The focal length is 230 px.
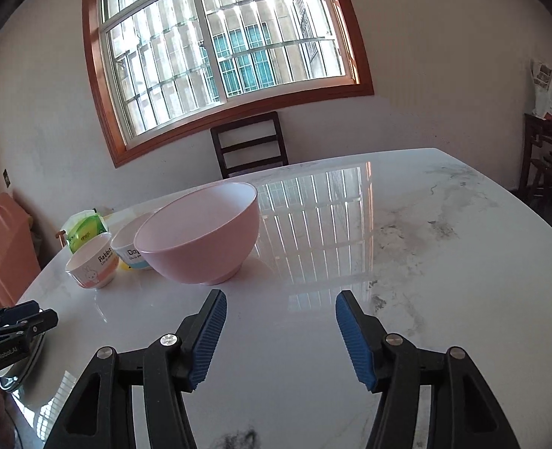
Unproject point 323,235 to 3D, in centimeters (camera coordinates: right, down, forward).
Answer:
(6.1, 1.4, 29.1)

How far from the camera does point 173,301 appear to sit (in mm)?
246

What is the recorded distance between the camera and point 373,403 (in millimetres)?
108

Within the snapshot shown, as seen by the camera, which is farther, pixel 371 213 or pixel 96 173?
pixel 96 173

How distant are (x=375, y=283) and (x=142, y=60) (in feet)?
5.53

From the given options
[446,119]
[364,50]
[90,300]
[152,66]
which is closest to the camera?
[90,300]

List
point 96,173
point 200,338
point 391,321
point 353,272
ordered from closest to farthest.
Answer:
point 200,338
point 391,321
point 353,272
point 96,173

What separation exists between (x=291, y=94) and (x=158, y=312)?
107.5cm

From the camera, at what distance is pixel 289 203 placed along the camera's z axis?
0.40 meters

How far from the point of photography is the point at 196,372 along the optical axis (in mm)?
64

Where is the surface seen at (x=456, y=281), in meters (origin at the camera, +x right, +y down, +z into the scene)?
(0.173, 0.052, 0.168)

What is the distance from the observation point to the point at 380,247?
243 mm

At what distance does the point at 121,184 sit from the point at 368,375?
1.58m

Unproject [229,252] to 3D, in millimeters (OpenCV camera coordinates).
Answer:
(-42, 25, 209)

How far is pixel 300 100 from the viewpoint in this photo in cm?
100.6

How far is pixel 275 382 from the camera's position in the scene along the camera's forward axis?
14.2 cm

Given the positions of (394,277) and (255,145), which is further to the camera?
(255,145)

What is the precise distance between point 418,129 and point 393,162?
33.34 inches

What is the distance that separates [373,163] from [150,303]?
0.51m

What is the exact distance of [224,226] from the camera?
19.5 centimetres

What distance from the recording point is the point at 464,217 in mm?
240

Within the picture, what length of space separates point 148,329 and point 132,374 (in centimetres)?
19.3
